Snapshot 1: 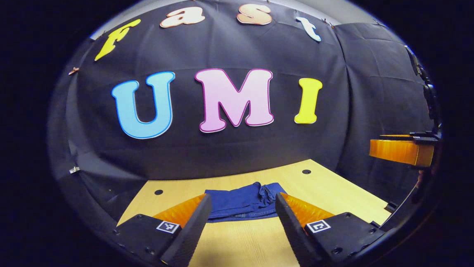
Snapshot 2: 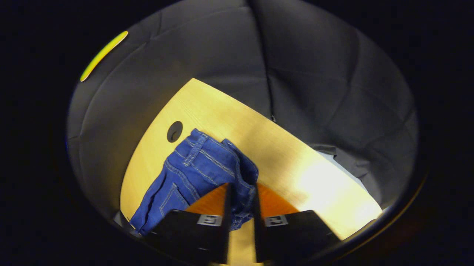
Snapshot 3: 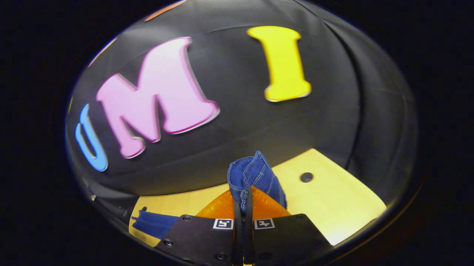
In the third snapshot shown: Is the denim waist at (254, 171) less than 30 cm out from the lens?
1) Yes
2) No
1

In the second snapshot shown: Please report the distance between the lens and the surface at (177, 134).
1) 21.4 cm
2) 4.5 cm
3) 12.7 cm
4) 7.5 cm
1

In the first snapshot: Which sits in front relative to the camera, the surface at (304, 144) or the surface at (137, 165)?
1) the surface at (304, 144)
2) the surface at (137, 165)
2

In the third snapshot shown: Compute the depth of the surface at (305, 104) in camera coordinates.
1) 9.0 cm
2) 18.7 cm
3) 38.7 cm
3

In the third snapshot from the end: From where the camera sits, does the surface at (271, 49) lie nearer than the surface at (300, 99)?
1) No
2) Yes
2

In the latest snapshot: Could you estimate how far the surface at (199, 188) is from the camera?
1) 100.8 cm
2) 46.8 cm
2

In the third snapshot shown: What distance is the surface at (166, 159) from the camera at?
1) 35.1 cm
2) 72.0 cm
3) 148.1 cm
1

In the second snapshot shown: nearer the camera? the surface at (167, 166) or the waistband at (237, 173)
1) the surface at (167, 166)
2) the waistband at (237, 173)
2

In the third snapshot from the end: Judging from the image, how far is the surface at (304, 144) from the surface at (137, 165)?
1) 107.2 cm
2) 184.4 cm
1

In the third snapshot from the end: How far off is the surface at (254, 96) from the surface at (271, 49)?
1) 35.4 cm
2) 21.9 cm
1

